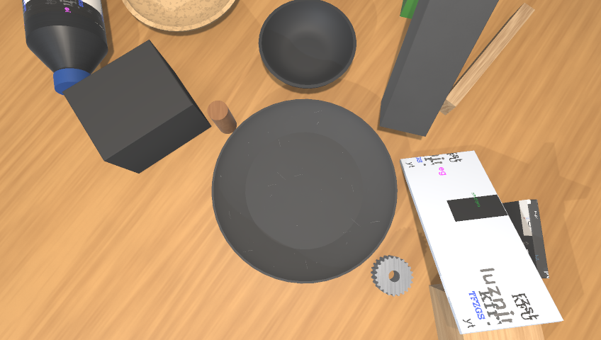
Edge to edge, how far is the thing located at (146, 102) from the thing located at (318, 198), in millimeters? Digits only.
27
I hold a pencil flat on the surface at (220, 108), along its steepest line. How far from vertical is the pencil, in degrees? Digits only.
90
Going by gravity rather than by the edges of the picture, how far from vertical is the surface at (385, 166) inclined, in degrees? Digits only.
51
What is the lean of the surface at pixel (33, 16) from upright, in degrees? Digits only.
73
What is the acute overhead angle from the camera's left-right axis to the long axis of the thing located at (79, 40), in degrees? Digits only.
77
